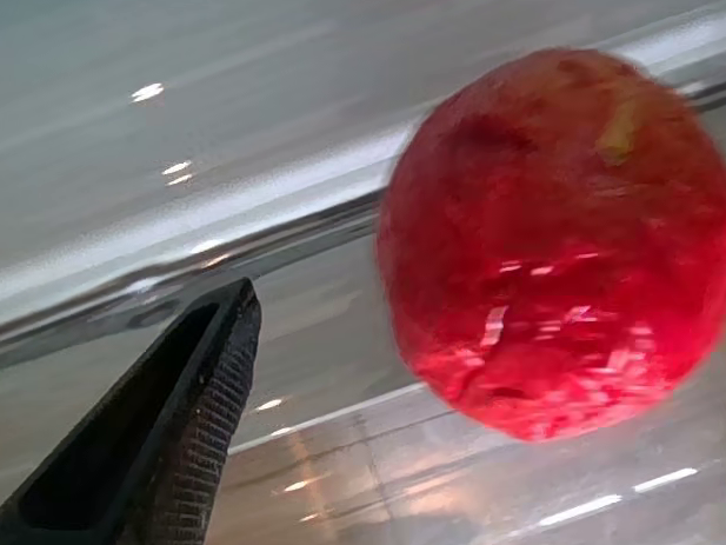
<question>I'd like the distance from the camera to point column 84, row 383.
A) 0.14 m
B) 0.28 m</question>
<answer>B)</answer>
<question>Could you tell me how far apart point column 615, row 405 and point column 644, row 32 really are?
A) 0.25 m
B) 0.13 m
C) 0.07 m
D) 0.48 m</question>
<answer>B)</answer>
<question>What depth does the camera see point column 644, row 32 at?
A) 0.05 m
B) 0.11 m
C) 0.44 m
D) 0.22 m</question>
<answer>D)</answer>
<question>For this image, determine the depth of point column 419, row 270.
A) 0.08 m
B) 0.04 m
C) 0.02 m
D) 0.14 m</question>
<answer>D)</answer>
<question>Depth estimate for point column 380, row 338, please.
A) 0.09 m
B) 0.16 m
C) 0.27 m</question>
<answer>C)</answer>
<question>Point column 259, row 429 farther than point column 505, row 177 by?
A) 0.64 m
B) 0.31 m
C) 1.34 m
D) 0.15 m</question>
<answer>D)</answer>
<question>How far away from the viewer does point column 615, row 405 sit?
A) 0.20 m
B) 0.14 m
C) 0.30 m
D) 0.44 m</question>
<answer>B)</answer>
